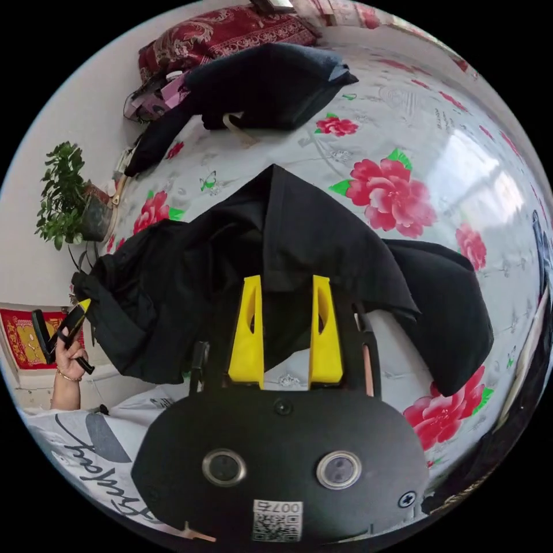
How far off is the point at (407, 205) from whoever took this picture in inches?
6.6 inches

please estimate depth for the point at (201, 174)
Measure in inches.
11.2 inches

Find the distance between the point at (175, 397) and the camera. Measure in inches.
9.9 inches

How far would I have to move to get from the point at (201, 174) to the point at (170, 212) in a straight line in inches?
4.3 inches

